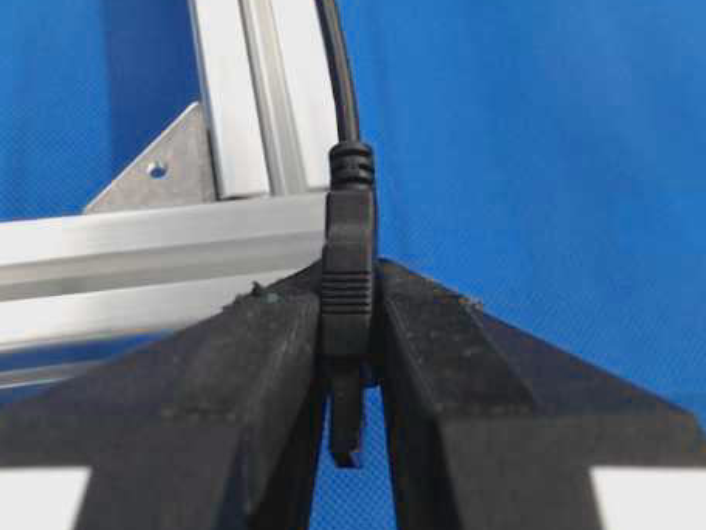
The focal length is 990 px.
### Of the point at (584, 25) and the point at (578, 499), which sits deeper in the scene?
point at (584, 25)

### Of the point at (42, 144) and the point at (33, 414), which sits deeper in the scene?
point at (42, 144)

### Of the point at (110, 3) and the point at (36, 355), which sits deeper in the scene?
point at (110, 3)

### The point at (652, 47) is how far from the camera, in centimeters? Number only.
28.8

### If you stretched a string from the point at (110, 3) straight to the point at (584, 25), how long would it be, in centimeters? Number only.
13.6

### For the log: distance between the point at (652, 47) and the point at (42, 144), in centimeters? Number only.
17.4

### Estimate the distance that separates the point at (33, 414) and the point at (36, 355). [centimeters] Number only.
12.7

